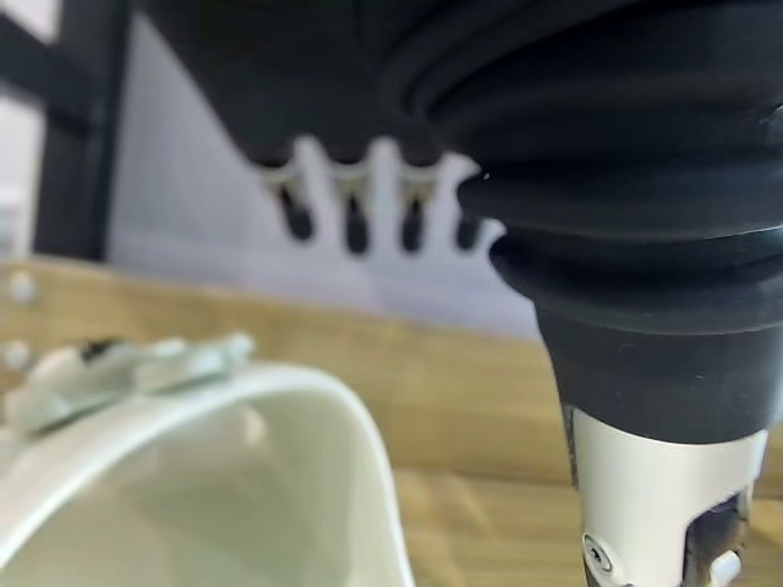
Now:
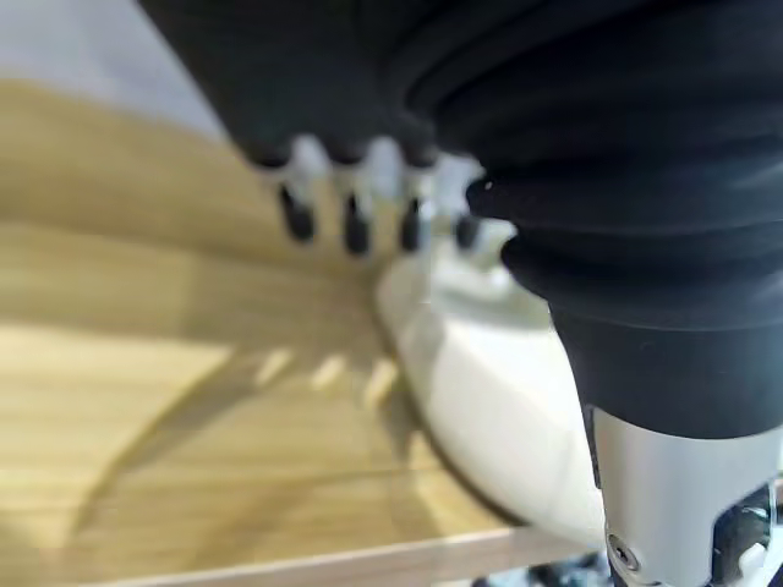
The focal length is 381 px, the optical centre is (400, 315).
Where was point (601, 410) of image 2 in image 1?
on the gripper
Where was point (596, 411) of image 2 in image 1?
on the gripper
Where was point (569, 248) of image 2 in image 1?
on the gripper
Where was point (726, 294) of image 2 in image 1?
on the gripper
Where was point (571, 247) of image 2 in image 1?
on the gripper
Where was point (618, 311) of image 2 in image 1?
on the gripper
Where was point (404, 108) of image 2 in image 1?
on the gripper
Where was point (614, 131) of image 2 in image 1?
on the gripper
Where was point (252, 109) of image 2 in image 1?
on the gripper
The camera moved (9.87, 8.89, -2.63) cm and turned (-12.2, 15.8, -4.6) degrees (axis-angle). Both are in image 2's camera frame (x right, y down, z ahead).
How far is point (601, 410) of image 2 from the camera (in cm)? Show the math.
In image 1: it moves with the camera, so can't triangulate
Estimated depth ≈ 9.9 cm
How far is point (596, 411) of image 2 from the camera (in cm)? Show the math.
In image 1: it moves with the camera, so can't triangulate
Estimated depth ≈ 10.1 cm
